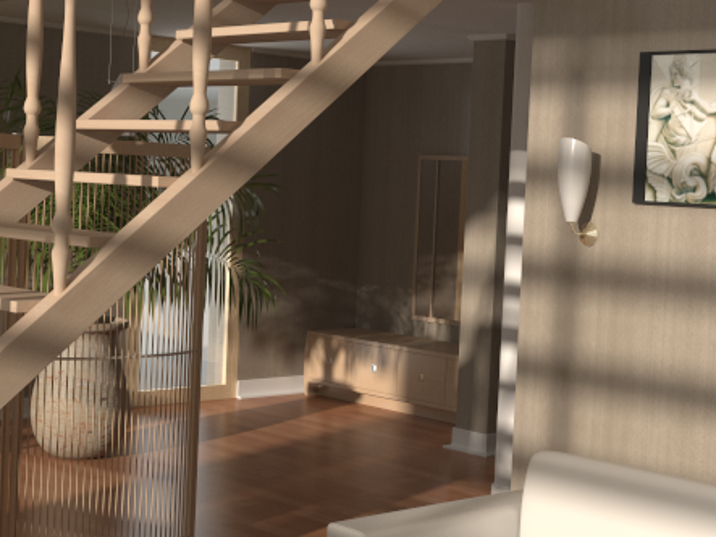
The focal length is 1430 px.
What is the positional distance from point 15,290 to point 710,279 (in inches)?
81.9

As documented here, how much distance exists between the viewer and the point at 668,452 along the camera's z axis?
453cm

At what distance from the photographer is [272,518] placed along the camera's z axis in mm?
6514

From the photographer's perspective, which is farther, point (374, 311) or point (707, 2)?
point (374, 311)

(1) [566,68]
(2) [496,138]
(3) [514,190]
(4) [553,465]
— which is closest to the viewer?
(4) [553,465]

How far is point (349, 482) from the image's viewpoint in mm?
7330

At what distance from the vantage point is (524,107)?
21.8 ft

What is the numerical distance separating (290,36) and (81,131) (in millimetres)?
771

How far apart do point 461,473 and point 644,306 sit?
3.25m

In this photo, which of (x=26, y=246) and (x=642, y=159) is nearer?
(x=642, y=159)

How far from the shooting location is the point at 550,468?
4322 millimetres

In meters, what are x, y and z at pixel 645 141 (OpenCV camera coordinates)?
(0.92, -0.41, 4.55)

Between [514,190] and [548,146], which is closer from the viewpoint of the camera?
[548,146]

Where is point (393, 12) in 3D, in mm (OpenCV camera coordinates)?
(112, -805, 4486)

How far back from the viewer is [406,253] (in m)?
10.2

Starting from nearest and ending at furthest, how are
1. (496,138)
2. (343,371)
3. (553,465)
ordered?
1. (553,465)
2. (496,138)
3. (343,371)

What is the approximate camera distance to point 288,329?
402 inches

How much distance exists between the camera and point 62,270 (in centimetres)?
379

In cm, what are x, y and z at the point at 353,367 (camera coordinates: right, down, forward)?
(-3, 68, 980)

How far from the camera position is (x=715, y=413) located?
4396mm

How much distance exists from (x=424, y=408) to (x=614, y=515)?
5344mm

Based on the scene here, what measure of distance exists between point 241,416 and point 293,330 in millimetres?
1189

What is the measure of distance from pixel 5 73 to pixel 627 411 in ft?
17.1
